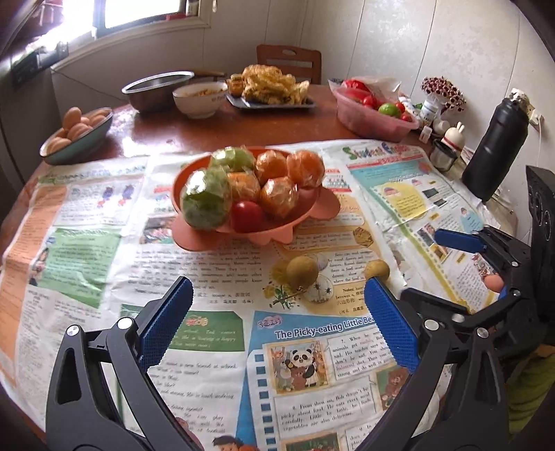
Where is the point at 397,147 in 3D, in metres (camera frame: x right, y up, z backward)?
(0.246, 0.153, -0.369)

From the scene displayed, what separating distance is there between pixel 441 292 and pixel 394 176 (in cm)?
20.7

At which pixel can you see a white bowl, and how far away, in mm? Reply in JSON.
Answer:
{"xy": [199, 97], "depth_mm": 323}

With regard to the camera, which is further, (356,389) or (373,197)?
(373,197)

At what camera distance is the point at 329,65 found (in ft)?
3.290

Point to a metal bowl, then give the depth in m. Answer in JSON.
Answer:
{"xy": [158, 87], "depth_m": 0.334}

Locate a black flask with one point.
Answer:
(494, 149)

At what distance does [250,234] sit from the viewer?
17.0cm

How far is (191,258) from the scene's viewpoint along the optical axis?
17.5cm

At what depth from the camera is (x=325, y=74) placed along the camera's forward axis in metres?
1.064

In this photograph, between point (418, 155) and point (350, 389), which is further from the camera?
point (418, 155)

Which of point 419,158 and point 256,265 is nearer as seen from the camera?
point 256,265

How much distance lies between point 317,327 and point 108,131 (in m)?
0.536

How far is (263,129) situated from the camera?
360 millimetres

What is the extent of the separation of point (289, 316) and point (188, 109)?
38.8 cm

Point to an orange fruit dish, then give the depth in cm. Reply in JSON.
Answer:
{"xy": [312, 212], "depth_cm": 19.6}

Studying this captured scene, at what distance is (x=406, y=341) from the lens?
0.063 meters

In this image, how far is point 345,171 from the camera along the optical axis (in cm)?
29.3

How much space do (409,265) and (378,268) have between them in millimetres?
65

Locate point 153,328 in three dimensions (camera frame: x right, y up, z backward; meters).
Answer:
(-0.049, -0.042, -0.067)

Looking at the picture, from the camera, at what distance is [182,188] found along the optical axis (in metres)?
0.203

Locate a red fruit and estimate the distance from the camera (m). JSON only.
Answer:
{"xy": [247, 216], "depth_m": 0.182}
